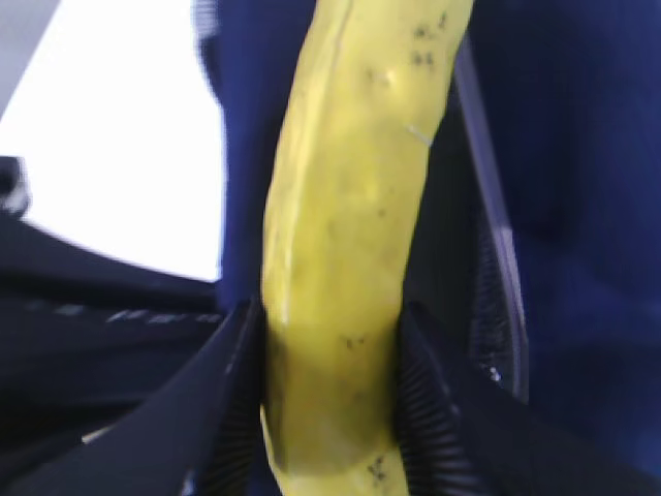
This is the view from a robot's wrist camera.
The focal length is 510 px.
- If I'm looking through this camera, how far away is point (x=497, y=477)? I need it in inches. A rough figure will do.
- 2 inches
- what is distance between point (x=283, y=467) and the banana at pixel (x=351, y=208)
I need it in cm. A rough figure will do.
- 5 centimetres
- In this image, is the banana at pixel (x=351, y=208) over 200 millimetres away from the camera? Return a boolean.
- false
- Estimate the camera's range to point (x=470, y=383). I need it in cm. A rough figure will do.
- 8 centimetres
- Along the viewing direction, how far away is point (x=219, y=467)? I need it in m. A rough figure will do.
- 0.07 metres
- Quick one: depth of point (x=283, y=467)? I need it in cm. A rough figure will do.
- 10 centimetres
